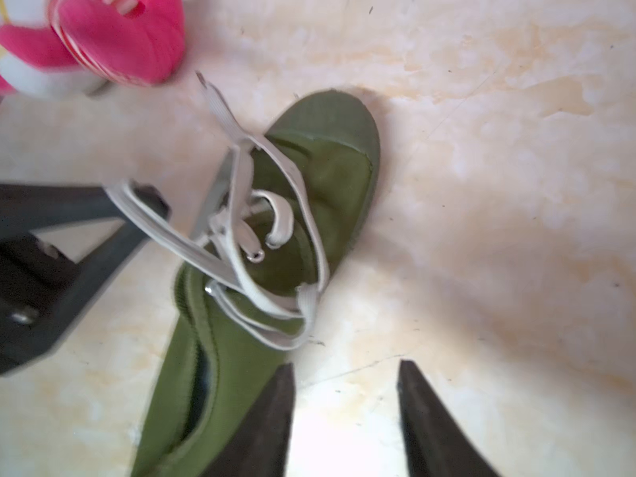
side-to-side offset of the plush toy near column 57, row 47 from fingertips
Answer:
24.6 cm to the left
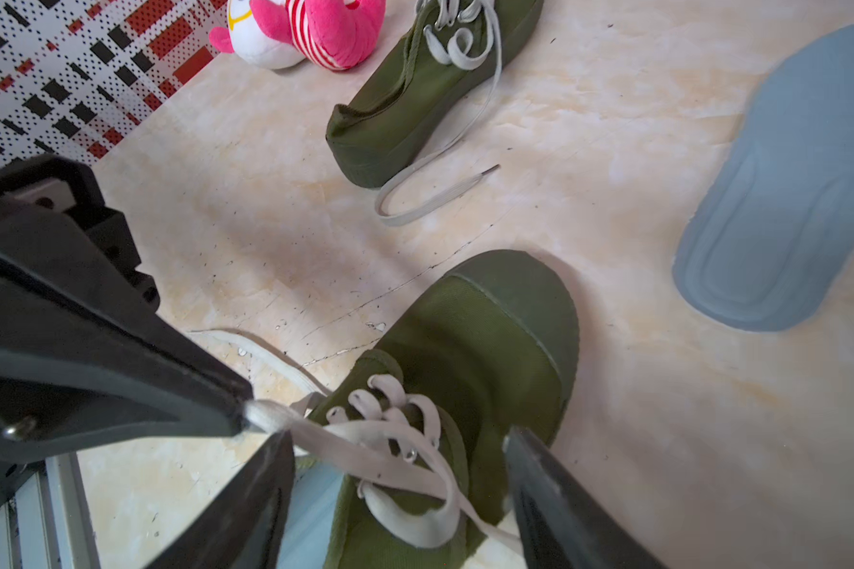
side-to-side offset of the grey-blue insole near column 769, row 235 from fingertips
Answer:
21.4 cm to the right
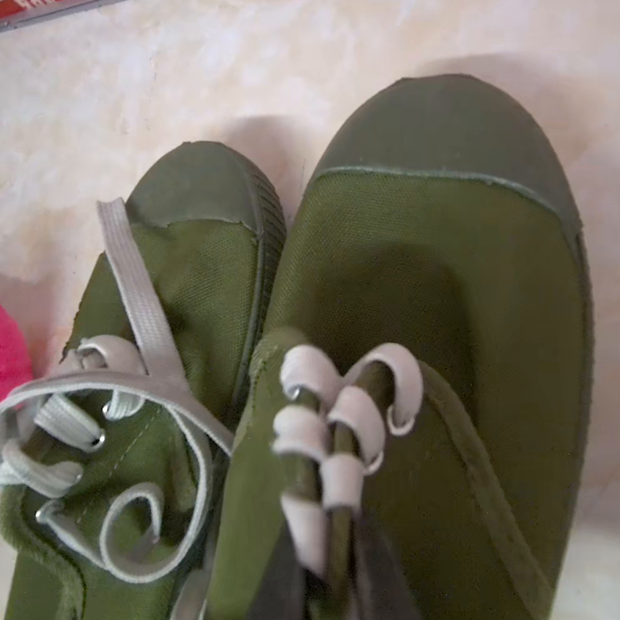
side-to-side offset of the shoe near column 106, row 445 from fingertips
Answer:
7.4 cm to the left
